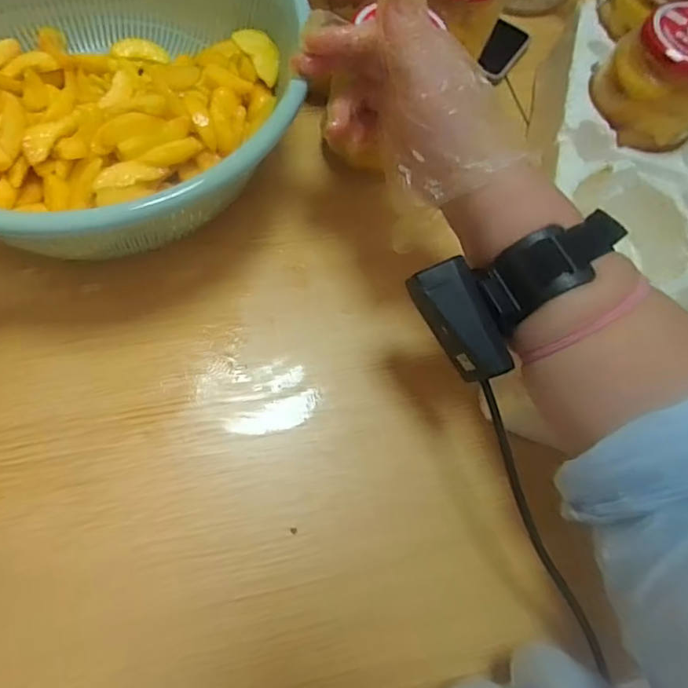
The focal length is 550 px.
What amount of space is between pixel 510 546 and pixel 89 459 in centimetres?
28.1

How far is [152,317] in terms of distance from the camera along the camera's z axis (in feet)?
1.322

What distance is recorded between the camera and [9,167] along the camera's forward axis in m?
0.351

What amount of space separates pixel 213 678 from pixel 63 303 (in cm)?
26.6

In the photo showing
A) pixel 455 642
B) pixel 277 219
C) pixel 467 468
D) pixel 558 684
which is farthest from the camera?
pixel 277 219

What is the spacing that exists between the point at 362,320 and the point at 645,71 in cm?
26.5

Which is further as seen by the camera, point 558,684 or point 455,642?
point 455,642

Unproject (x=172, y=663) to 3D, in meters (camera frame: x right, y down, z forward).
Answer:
(-0.102, 0.185, 0.331)

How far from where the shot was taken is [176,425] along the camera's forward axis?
0.376 meters

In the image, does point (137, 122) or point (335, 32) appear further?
point (137, 122)

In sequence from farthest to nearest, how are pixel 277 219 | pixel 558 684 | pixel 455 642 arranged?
pixel 277 219 → pixel 455 642 → pixel 558 684

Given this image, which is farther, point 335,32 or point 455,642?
point 455,642

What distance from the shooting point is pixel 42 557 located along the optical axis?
1.101 feet

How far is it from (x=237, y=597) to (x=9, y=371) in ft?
0.706

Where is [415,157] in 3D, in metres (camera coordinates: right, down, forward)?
(0.040, -0.109, 0.316)

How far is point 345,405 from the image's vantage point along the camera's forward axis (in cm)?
39.9

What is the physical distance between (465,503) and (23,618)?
286 millimetres

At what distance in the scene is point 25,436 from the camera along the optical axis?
0.351 meters

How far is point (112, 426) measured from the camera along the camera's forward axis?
36.8cm

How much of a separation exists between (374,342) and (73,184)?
248mm

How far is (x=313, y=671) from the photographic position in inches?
13.40

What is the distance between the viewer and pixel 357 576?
1.199 ft

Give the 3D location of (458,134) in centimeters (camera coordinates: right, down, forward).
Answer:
(6.2, -11.7, 30.4)
